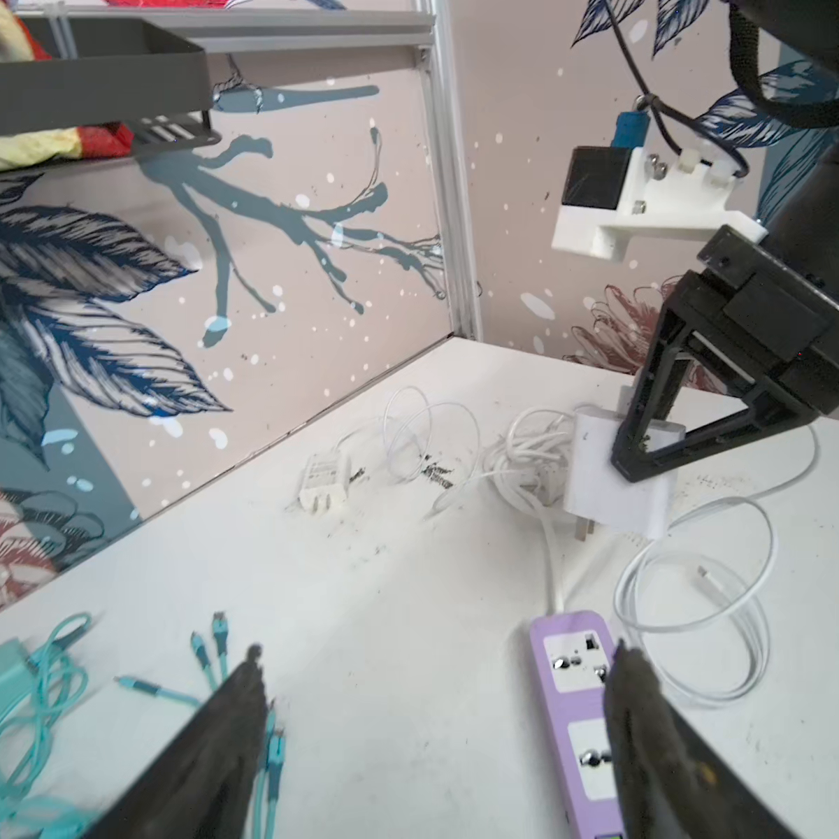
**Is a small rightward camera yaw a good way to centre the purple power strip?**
Yes.

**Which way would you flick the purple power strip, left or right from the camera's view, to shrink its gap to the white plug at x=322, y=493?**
Left.

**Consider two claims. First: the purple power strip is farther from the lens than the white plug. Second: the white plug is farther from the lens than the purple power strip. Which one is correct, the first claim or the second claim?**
The second claim.

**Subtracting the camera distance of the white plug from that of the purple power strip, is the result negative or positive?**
Negative.

